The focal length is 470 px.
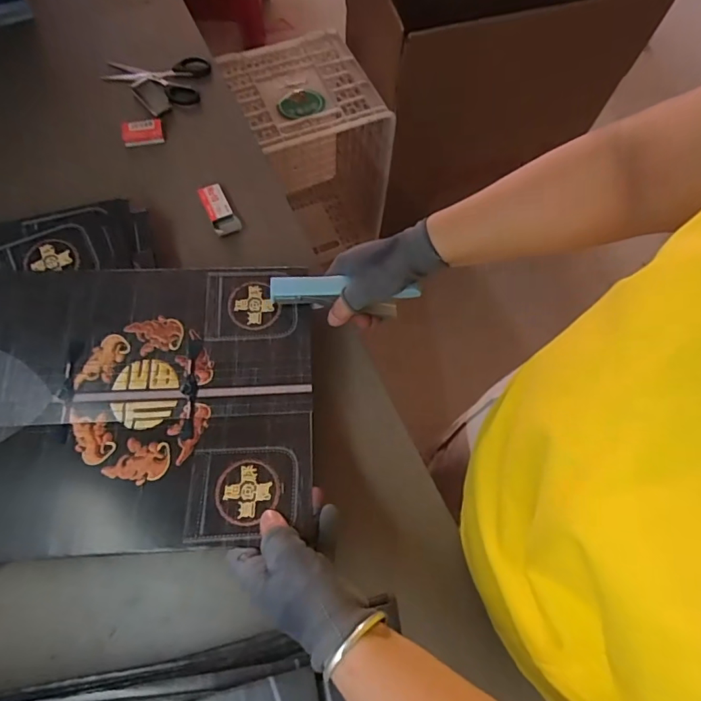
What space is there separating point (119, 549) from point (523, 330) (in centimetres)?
133.4

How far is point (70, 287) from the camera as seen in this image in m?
0.493

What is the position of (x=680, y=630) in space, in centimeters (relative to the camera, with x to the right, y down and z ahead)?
(11.4, 9.7, 16.3)

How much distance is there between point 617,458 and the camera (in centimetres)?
20.3

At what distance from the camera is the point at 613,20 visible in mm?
922

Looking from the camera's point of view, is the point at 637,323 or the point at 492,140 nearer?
the point at 637,323

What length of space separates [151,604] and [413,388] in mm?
1191

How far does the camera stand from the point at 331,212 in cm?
146.1

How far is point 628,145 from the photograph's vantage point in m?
0.341

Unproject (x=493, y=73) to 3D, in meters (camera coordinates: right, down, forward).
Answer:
(0.289, -0.561, 0.954)

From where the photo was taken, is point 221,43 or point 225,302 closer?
point 225,302

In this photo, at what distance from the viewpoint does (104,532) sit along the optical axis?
39.5cm

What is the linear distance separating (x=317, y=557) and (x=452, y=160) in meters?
1.013

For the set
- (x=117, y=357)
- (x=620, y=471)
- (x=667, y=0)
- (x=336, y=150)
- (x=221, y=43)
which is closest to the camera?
(x=620, y=471)

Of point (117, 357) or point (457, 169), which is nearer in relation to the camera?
point (117, 357)

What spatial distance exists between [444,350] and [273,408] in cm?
113.4

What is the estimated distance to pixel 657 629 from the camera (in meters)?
0.172

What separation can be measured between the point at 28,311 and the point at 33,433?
0.429 ft

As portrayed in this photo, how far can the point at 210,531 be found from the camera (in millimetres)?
398

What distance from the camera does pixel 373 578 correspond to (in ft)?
1.499

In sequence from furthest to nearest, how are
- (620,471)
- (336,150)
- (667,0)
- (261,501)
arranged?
(336,150)
(667,0)
(261,501)
(620,471)

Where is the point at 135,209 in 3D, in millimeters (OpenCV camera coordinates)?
(-249, -164, 547)

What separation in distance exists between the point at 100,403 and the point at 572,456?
1.337 ft
